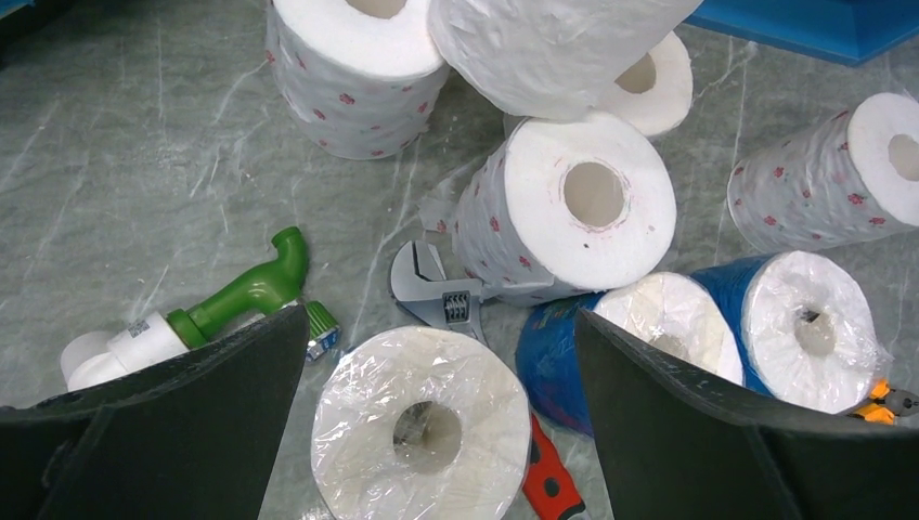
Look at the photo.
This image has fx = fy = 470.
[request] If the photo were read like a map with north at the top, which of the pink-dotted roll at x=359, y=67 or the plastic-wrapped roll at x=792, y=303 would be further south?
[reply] The plastic-wrapped roll.
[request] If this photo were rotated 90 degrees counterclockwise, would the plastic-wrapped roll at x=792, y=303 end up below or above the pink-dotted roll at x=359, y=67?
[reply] Above.
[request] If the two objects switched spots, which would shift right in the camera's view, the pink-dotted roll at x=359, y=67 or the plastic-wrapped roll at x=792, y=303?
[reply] The pink-dotted roll.
